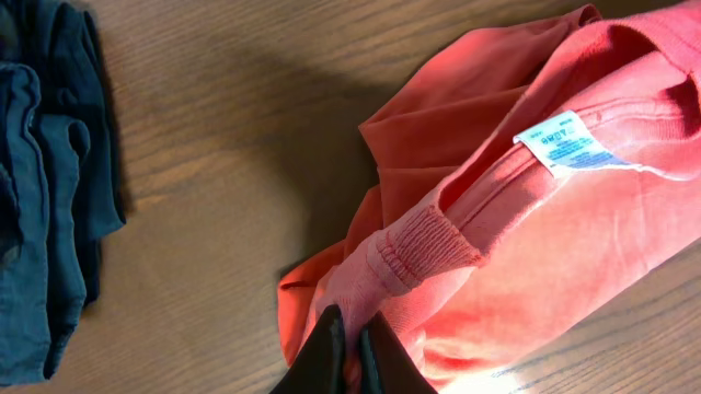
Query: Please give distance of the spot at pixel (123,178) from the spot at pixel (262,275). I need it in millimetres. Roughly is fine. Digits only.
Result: 140
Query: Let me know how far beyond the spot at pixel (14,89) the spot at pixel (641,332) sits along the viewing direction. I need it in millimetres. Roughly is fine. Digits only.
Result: 57
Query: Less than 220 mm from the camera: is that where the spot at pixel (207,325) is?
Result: nope
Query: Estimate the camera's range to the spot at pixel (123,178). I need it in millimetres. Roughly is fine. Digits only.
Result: 291
